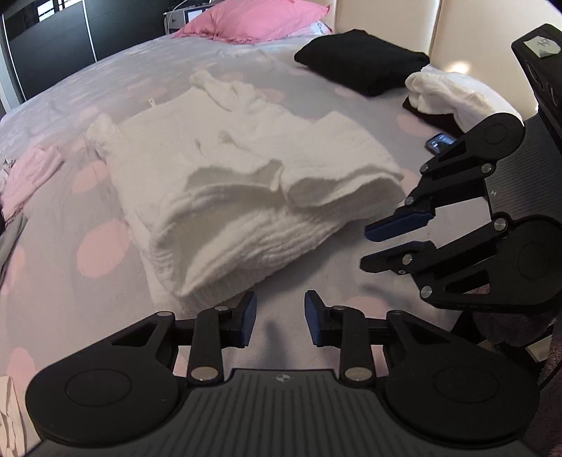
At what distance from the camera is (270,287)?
214 millimetres

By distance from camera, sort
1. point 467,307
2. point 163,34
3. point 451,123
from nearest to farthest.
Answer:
1. point 467,307
2. point 451,123
3. point 163,34

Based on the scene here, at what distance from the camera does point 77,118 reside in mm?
443

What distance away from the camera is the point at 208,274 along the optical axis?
0.15 m

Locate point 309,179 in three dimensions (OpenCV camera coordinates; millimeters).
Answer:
(19, -38, 179)

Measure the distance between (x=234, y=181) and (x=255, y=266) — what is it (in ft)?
0.19

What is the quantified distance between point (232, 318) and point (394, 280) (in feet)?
0.54

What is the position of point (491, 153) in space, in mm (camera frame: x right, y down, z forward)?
(123, -48, 112)

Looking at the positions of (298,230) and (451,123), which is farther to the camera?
(451,123)

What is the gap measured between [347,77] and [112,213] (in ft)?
1.58

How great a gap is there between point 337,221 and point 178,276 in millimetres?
129

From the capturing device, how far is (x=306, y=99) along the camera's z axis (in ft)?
1.40

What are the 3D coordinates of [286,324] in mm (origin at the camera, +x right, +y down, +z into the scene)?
(3, 69, 195)

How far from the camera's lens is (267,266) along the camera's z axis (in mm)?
183

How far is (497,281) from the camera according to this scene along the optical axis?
3.38 inches

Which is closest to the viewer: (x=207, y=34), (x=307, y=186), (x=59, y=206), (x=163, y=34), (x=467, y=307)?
(x=467, y=307)

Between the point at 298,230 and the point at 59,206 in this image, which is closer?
the point at 298,230

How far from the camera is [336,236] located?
0.802 feet

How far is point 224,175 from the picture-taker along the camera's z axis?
159 mm

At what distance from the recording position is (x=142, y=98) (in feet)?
1.51

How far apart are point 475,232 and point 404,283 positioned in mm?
119

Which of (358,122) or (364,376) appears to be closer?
(364,376)

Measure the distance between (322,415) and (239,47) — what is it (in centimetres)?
94.8
